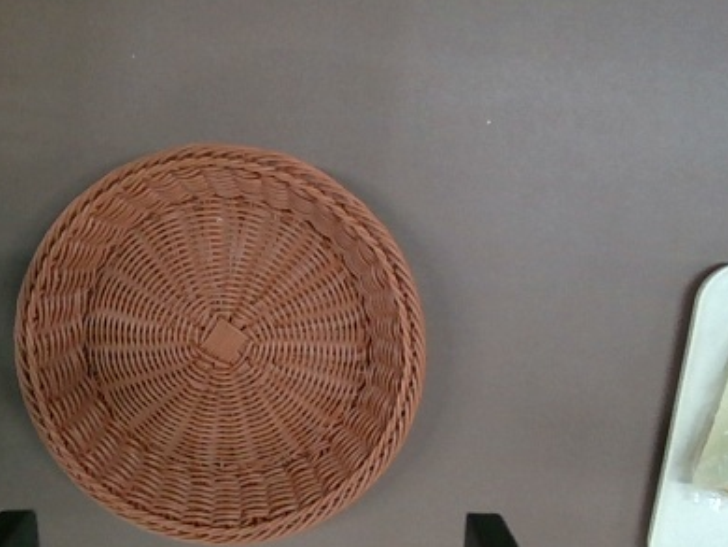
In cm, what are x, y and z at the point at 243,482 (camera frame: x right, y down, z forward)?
(-9.4, 16.3, 55.6)

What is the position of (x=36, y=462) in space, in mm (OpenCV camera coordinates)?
(-268, 154, 568)

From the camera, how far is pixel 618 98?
1.811 ft

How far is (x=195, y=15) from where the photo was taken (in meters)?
0.53

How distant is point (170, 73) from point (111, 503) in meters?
0.32

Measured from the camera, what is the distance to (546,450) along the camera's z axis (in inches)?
23.23

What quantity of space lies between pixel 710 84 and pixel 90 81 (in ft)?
1.50

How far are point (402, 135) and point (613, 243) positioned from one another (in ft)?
0.60

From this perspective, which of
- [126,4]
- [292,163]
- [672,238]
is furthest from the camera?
[672,238]

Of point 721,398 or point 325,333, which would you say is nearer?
point 325,333

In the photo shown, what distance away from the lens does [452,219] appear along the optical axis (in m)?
0.56

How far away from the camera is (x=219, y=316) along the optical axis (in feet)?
1.80

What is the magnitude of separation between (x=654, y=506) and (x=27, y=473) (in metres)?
0.51

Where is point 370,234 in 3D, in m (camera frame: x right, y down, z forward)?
(0.004, -0.027, 0.499)

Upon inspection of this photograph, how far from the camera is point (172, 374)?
0.55 metres

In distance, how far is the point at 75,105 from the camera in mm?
529

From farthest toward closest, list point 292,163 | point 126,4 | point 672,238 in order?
point 672,238
point 126,4
point 292,163

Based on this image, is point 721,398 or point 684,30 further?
point 721,398

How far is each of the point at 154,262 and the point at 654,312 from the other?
0.39 m

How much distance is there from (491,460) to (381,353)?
137mm

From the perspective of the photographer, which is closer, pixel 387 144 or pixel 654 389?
pixel 387 144

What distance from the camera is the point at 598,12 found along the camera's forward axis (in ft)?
1.78

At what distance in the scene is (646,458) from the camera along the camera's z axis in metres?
0.60
